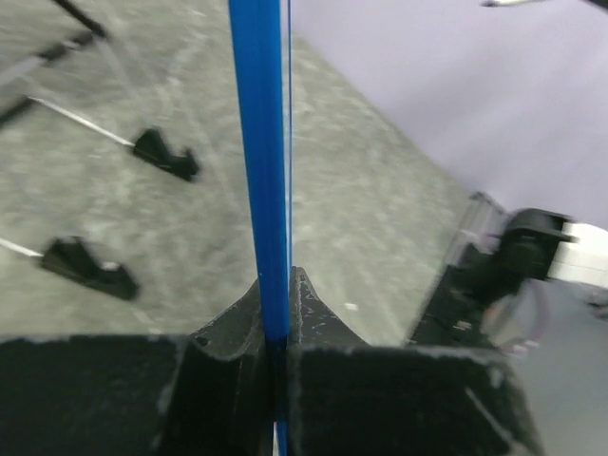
How distant is the point at (483, 211) from the point at (565, 243)?
1. 301 mm 2. 97 mm 3. 171 mm

1. 301 mm

How distant is the point at (597, 201) from the point at (530, 20)?
1. 328 mm 2. 471 mm

1. 328 mm

How distant is the point at (539, 67) from the point at (235, 246)?
1. 261 mm 2. 388 mm 3. 861 mm 4. 578 mm

4. 578 mm

Camera-to-point at (359, 52) range?
1. 739 mm 2. 1143 mm 3. 1769 mm 4. 2736 mm

1. 739 mm

